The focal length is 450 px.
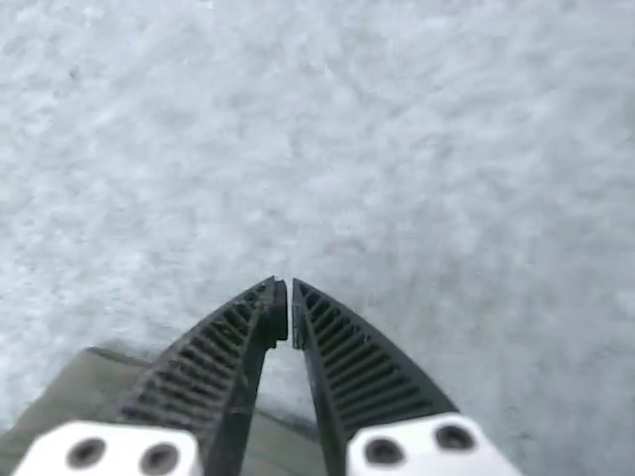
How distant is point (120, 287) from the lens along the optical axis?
14.9 cm

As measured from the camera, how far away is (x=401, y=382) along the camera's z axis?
93mm

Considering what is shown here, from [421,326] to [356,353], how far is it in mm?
54

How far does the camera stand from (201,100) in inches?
5.92

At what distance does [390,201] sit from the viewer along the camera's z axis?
14.9 centimetres

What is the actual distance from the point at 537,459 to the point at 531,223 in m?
0.077

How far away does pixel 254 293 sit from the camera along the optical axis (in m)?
0.122

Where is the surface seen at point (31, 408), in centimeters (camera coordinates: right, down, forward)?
(-9.0, 5.6, 14.4)

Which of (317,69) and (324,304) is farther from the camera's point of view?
(317,69)

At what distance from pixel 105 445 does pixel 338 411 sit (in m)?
0.041

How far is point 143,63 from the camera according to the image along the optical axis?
15.1cm

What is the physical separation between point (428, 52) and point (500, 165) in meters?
0.044

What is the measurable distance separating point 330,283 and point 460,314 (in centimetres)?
4.4

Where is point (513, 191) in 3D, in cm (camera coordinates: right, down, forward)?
(6.6, -1.4, 14.9)

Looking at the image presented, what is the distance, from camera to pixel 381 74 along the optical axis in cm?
15.0

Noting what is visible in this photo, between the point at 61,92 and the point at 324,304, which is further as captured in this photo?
the point at 61,92

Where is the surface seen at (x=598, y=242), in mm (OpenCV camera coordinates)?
(94, 3, 148)

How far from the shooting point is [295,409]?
0.484 feet

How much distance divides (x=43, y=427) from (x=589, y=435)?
17.5 centimetres

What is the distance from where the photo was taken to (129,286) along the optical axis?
14.9 centimetres
